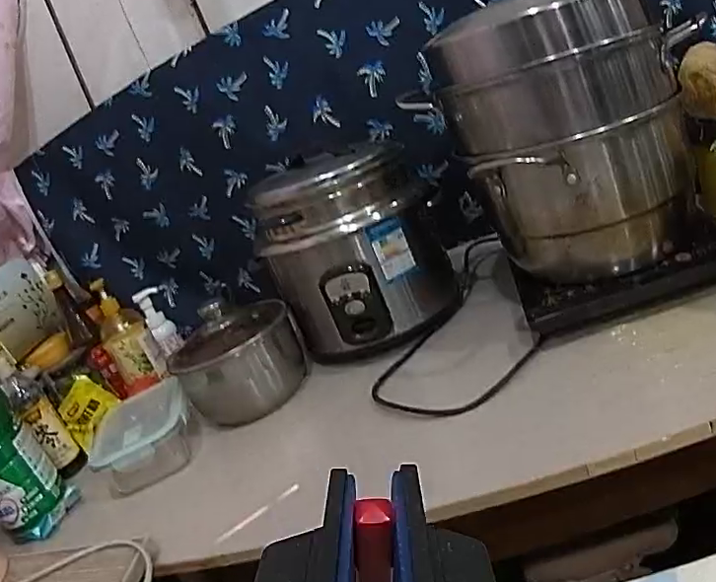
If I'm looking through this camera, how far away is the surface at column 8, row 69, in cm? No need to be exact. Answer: Approx. 103 centimeters.
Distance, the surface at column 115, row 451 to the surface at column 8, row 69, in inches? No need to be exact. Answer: Approx. 32 inches.
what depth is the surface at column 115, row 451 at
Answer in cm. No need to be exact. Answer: Approx. 73 centimeters.
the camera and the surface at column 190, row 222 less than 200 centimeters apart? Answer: Yes.
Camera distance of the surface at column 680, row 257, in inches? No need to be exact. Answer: Approx. 25 inches.
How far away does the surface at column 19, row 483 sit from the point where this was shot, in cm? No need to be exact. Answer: Approx. 70 centimeters.
